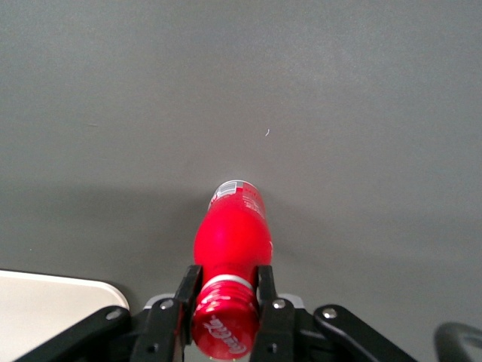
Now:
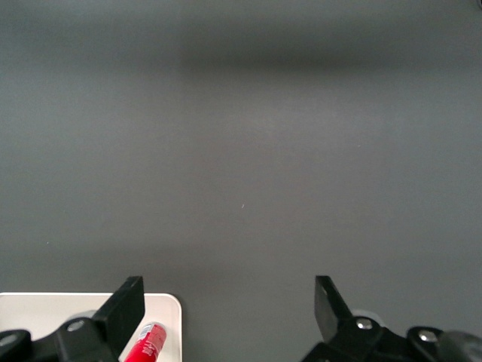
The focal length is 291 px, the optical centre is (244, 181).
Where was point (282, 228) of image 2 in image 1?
[344, 184]
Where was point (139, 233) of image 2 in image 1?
[58, 160]
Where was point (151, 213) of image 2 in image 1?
[83, 123]
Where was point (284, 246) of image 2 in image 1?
[340, 219]
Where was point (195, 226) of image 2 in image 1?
[171, 160]
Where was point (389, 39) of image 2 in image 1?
out of view
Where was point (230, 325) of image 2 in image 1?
hidden
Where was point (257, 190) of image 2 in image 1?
[305, 101]
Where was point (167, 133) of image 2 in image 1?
out of view
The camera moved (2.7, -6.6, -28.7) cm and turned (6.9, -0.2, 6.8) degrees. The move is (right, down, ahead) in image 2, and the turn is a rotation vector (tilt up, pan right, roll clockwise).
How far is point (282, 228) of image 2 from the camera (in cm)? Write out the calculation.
Match in image 1: (344, 184)
Lens distortion: small
Corrected for the turn = (344, 184) rotated by (-6.9, 0.2, -6.8) degrees = (347, 207)
Disparity in x = 347 - 282 = 65 px
Pixels from centre = 347 - 244 = 103 px
Depth = (focal length * move right - pixels from centre * move ahead) / disparity = (291 * 2.7 - 103 * (-28.7)) / 65 = (785.7 - (-2956.1)) / 65 = 3741.8 / 65 = 57.6 cm
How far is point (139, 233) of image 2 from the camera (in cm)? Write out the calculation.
Match in image 1: (58, 160)
Lens distortion: small
Corrected for the turn = (58, 160) rotated by (-6.9, 0.2, -6.8) degrees = (60, 217)
Disparity in x = 60 - 139 = -79 px
Pixels from centre = 60 - 244 = -184 px
Depth = (focal length * move right - pixels from centre * move ahead) / disparity = (291 * 2.7 - (-184) * (-28.7)) / (-79) = (785.7 - 5280.8) / (-79) = -4495.1 / (-79) = 56.9 cm
